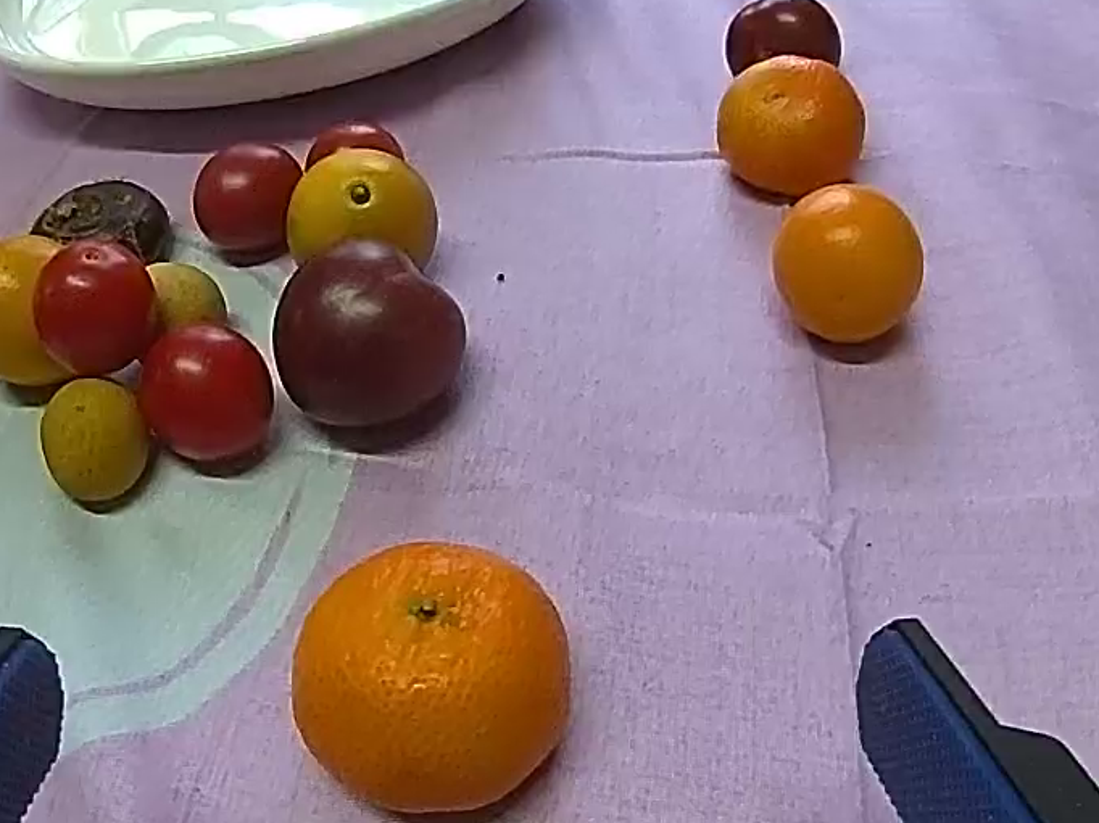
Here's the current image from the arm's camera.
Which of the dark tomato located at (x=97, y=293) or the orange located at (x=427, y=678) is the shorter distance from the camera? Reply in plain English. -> The orange is nearer.
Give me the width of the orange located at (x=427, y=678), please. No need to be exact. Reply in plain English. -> Around 42 millimeters across.
